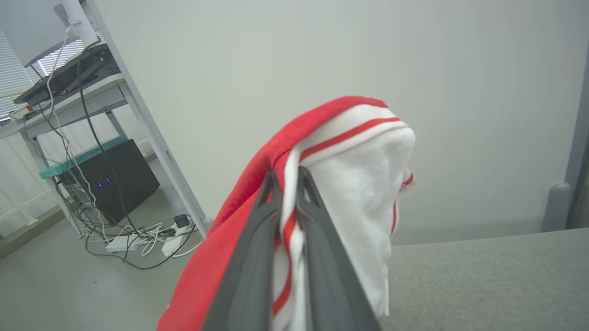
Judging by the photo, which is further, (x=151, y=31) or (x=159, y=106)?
(x=159, y=106)

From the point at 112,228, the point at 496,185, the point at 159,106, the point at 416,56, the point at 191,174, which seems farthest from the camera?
the point at 112,228

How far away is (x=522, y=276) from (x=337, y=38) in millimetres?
464

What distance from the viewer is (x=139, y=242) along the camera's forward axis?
1.27 meters

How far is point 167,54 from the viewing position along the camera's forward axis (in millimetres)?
547

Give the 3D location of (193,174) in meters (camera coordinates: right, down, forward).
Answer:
(-0.324, 0.050, 0.728)

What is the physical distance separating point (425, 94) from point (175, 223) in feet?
4.75

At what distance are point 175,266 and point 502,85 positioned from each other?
50.15 inches

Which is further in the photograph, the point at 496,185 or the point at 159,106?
the point at 159,106

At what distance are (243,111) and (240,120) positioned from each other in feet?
0.09

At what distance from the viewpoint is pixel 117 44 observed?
0.57 meters

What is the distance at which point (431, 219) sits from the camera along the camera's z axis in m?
0.59

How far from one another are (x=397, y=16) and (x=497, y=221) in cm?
54.5

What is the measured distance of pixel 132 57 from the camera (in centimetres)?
57.6

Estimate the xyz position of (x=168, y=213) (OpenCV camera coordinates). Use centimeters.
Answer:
(-77.0, 33.2, 137.9)

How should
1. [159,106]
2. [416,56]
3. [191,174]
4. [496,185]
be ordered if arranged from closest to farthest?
[416,56] < [496,185] < [159,106] < [191,174]

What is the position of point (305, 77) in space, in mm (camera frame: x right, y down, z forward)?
(26, -183, 496)

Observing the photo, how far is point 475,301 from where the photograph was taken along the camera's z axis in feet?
0.78

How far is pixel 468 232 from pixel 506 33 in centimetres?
47.3

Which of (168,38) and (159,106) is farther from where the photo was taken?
(159,106)

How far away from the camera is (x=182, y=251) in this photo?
1.10 m

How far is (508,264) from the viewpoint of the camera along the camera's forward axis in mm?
264

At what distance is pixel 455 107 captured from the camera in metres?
0.45
